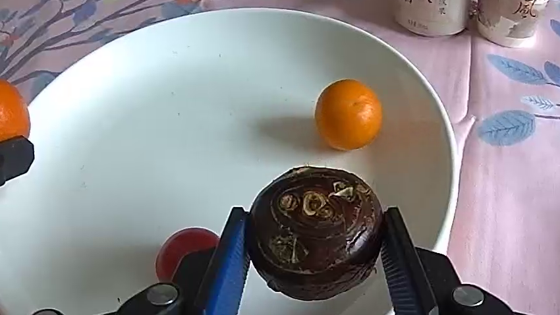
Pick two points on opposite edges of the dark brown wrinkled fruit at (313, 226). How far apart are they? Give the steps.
True size ≈ 4.0 cm
Edges: (310, 300), (316, 167)
Size in the image = √((316 − 310)² + (300 − 167)²) = 133 px
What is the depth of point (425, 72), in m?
0.276
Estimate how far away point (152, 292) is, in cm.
7.5
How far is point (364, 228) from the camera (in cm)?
11.1
